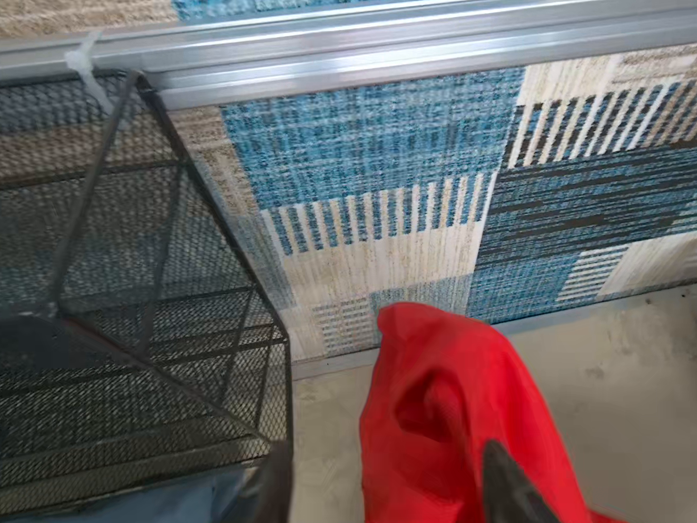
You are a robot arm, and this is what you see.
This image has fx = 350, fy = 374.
1. I'd like the distance from the camera to the spot at 145,22.
0.197m
2. Find the distance between the spot at 438,68 and the camera.
0.192m
3. What distance separates the spot at 130,1 from the camera?
0.189m
4. What's the extra depth of the spot at 661,333 beyond the spot at 298,85?
0.250m
5. Give me the depth of the spot at 360,24.
0.180m
6. What's the z-distance of the spot at 340,410 from the camera?
0.449m
7. How far is the spot at 360,24 to the spot at 145,22?
0.114m
